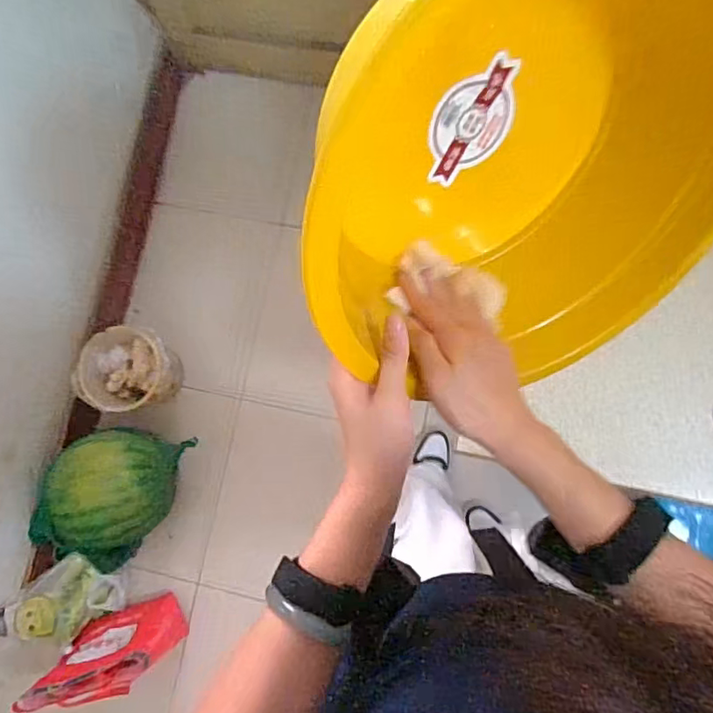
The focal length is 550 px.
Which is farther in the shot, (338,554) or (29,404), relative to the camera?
(29,404)

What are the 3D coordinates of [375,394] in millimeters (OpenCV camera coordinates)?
(13, 27, 394)

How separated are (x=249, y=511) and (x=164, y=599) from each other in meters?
0.284

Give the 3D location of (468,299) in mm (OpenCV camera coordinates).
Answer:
(100, -51, 494)

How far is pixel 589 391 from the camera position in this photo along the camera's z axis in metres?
0.638

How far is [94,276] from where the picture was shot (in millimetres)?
1373

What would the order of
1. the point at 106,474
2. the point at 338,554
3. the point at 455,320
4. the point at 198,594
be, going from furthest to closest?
the point at 198,594
the point at 106,474
the point at 455,320
the point at 338,554

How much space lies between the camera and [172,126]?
1.424 m

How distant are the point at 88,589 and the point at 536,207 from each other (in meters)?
1.352

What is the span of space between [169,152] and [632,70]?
125.2 centimetres

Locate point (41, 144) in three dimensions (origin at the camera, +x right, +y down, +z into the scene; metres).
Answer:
(-0.681, -0.459, 1.193)

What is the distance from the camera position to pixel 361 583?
1.277 feet

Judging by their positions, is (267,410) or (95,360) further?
(267,410)

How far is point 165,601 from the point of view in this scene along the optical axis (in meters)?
1.343

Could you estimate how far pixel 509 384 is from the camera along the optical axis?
0.409 metres

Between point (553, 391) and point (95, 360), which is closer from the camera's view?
point (553, 391)

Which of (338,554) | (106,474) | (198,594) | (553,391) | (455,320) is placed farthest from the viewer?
(198,594)

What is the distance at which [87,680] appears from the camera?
1.156 metres

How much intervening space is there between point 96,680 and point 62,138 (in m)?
1.174

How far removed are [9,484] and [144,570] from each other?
15.07 inches

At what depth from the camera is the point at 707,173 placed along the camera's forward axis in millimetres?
421

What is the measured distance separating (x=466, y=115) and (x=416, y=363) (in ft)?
0.636

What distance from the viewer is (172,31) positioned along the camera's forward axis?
1318 millimetres
